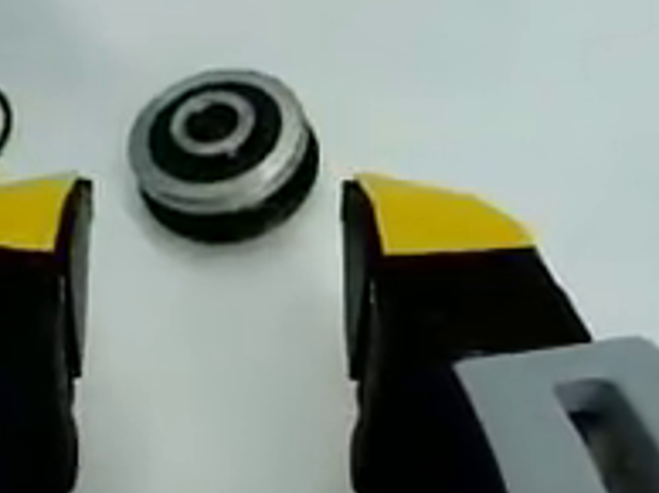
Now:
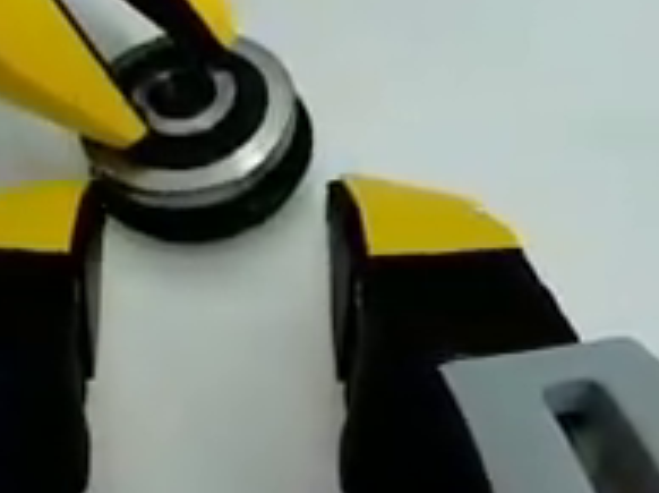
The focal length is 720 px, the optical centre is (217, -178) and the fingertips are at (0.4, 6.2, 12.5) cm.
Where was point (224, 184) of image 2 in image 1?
[239, 195]
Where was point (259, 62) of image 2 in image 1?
[271, 90]
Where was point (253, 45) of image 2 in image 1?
[264, 76]
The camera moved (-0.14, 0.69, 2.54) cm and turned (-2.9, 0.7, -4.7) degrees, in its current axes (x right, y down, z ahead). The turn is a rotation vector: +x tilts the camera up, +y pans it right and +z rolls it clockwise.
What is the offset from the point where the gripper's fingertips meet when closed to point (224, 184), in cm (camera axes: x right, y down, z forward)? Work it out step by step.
Match in image 1: (239, 195)
Lens distortion: too large to triangulate
Depth ≈ 11.1 cm
Right of the camera ≈ 0.1 cm
Down from the camera ≈ 6.1 cm
Offset = (right, down, depth) − fingertips = (0.1, 6.1, 11.1) − (0.4, 6.2, 12.5) = (-0.3, -0.1, -1.4) cm
Is that point where the fingertips would close? yes
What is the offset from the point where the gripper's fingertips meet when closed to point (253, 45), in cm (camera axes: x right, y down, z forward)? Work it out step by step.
Match in image 1: (264, 76)
Lens distortion: too large to triangulate
Depth ≈ 13.8 cm
Right of the camera = (x − centre x) × depth ÷ focal length = (253 − 217) × 13.8 ÷ 720 = 0.7 cm
Down from the camera = (y − centre y) × depth ÷ focal length = (45 − (-178)) × 13.8 ÷ 720 = 4.3 cm
Offset = (right, down, depth) − fingertips = (0.7, 4.3, 13.8) − (0.4, 6.2, 12.5) = (0.3, -1.9, 1.3) cm
Is that point where the fingertips would close? maybe
